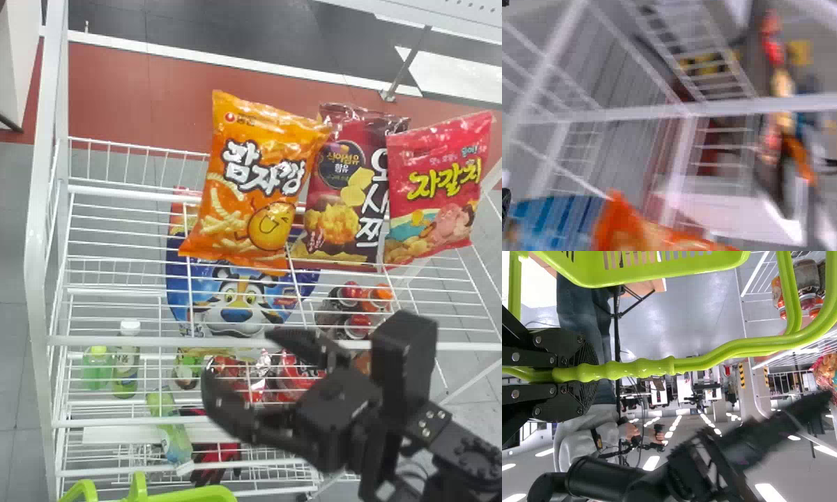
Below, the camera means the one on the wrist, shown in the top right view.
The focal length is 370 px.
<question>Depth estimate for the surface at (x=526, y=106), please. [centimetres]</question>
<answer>29.8 cm</answer>
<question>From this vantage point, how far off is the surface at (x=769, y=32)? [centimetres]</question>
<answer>144.8 cm</answer>
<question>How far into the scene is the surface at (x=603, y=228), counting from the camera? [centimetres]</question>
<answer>36.7 cm</answer>
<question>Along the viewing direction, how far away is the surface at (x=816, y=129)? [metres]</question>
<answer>1.649 m</answer>
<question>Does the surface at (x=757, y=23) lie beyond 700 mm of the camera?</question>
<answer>yes</answer>
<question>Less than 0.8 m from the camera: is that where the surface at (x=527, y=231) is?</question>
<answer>yes</answer>
